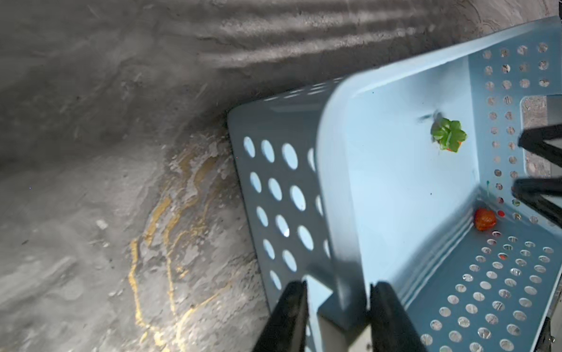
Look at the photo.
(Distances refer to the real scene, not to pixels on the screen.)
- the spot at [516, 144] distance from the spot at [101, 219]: 32.9 cm.
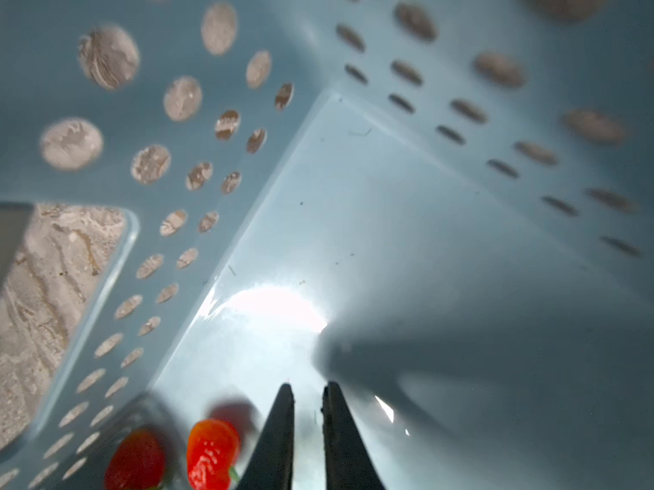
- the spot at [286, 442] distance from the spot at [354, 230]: 6.2 cm.
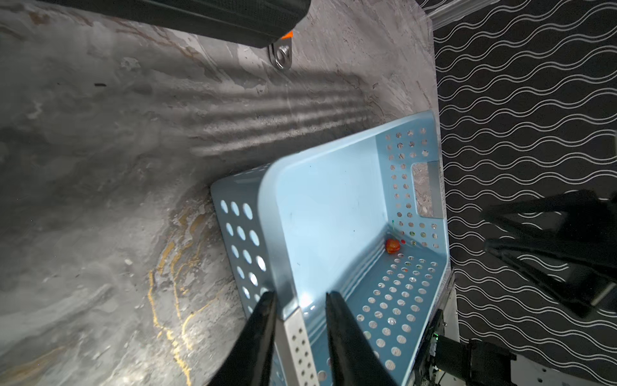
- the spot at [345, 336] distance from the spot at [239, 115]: 15.9 cm.
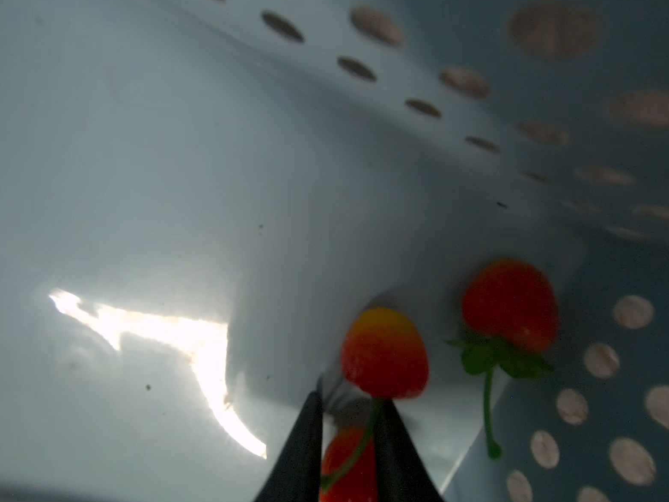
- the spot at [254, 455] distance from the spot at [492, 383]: 8.5 cm.
